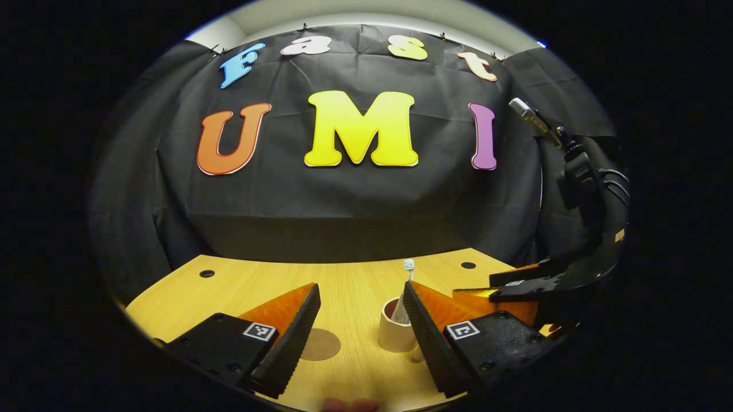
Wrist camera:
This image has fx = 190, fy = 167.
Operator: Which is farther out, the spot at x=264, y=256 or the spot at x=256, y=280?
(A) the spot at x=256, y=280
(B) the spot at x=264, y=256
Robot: B
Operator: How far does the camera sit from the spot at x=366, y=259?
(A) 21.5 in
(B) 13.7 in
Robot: A
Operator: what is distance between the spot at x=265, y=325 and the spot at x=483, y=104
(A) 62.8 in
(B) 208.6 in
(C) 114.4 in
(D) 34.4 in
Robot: D
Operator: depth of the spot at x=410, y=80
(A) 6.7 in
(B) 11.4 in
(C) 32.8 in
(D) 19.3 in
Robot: D
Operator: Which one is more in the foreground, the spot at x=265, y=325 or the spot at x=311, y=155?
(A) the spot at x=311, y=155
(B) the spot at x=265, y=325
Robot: B
